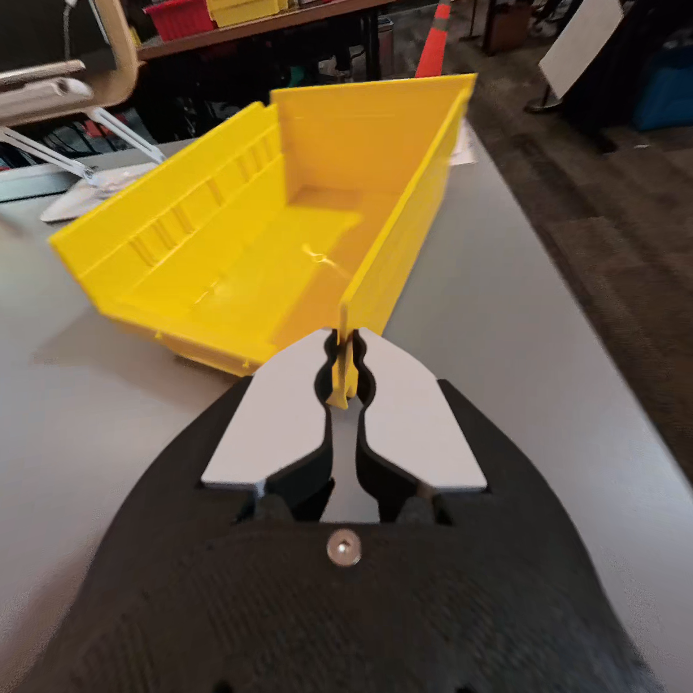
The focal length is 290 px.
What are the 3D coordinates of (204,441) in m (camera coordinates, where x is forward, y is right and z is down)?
(0.073, -0.036, 0.024)

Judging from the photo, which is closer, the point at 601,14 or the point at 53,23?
the point at 53,23

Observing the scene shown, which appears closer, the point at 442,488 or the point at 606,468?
the point at 442,488

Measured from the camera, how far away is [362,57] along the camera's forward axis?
11.927ft

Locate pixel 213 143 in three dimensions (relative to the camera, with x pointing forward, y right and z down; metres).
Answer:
(0.261, -0.119, -0.182)

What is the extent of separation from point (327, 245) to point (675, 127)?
2.669 m

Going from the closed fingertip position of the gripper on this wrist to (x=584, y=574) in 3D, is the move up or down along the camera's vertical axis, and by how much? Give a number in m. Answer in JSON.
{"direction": "down", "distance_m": 0.047}

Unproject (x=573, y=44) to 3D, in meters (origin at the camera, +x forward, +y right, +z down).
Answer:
(1.687, 1.318, -1.750)

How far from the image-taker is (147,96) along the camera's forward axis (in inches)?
63.27

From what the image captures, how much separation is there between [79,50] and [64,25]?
0.019 metres

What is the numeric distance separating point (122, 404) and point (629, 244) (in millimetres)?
1742

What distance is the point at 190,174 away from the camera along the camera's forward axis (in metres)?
0.248

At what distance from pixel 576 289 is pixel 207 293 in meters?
1.332

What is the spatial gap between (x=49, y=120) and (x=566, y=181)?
2710 millimetres

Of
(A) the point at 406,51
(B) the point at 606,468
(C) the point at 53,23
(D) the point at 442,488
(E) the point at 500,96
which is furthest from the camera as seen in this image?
(A) the point at 406,51

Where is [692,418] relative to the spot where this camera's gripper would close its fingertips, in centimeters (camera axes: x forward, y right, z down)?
(65.9, 95.9, 20.5)

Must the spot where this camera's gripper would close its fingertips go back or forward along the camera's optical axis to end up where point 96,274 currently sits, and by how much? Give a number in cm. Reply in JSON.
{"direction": "forward", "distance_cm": 5.9}

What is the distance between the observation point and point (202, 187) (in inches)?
10.17

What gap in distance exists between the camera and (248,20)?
125.9 centimetres

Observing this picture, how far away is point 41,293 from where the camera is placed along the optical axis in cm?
34.0

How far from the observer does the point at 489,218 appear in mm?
296

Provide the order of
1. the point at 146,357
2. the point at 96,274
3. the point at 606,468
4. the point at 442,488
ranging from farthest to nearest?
the point at 146,357
the point at 96,274
the point at 606,468
the point at 442,488

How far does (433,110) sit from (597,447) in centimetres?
29.7

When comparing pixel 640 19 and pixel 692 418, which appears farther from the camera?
pixel 640 19

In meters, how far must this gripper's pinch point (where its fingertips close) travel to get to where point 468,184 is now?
0.302

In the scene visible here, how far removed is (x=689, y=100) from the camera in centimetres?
158.9

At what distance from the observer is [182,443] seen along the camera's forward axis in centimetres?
7.3
